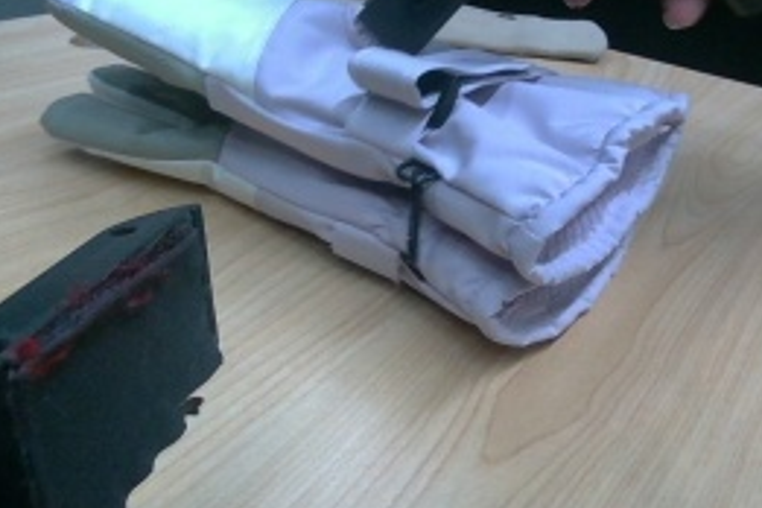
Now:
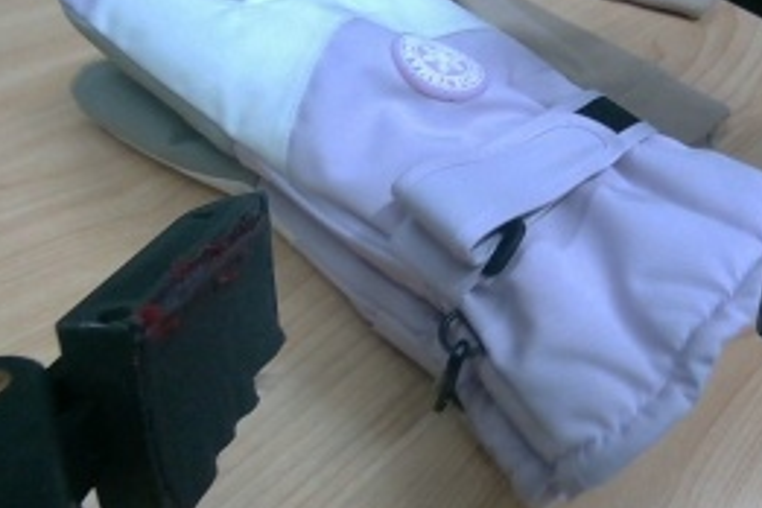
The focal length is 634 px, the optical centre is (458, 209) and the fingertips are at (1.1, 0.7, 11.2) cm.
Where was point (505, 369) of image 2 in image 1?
[456, 178]
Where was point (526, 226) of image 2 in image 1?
[460, 91]
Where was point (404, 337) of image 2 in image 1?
[363, 241]
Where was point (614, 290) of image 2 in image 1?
[538, 130]
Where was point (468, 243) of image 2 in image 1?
[411, 81]
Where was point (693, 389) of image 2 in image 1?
[614, 165]
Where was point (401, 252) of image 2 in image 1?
[356, 132]
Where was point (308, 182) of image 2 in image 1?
[273, 94]
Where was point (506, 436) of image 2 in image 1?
[465, 268]
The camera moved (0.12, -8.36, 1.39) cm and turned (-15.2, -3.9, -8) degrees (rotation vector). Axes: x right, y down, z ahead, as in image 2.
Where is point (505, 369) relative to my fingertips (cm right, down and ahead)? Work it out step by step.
Match in image 1: (456, 178)
Lens distortion: small
Corrected for the turn = (456, 178) rotated by (15.2, 3.9, 8) degrees = (517, 6)
Shift in y = 6 - 369 = -363 px
Pixels from centre = 6 - 209 = -203 px
Depth = (focal length · move down - pixels from centre · move ahead) / shift = (634 · (-8.36) - (-203) · 1.39) / (-363) = (-5300.24 - (-282.17)) / (-363) = -5018.07 / (-363) = 13.8 cm
Right of the camera = (x - centre x) · depth / focal length = (505 - 458) · 13.8 / 634 = 1.0 cm
Down from the camera = (y - centre y) · depth / focal length = (369 - 209) · 13.8 / 634 = 3.5 cm
Offset = (right, down, depth) - fingertips = (1.0, 3.5, 13.8) - (1.1, 0.7, 11.2) = (-0.1, 2.8, 2.6) cm
Between the fingers? no
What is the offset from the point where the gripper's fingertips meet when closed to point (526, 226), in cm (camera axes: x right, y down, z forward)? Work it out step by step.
Match in image 1: (460, 91)
Lens distortion: small
Corrected for the turn = (460, 91) rotated by (15.2, 3.9, 8) degrees = (536, -92)
Shift in y = -92 - 226 = -318 px
Pixels from centre = -92 - 209 = -301 px
Depth = (focal length · move down - pixels from centre · move ahead) / shift = (634 · (-8.36) - (-301) · 1.39) / (-318) = (-5300.24 - (-418.39)) / (-318) = -4881.85 / (-318) = 15.4 cm
Right of the camera = (x - centre x) · depth / focal length = (526 - 458) · 15.4 / 634 = 1.7 cm
Down from the camera = (y - centre y) · depth / focal length = (226 - 209) · 15.4 / 634 = 0.4 cm
Offset = (right, down, depth) - fingertips = (1.7, 0.4, 15.4) - (1.1, 0.7, 11.2) = (0.6, -0.3, 4.2) cm
Between the fingers? no
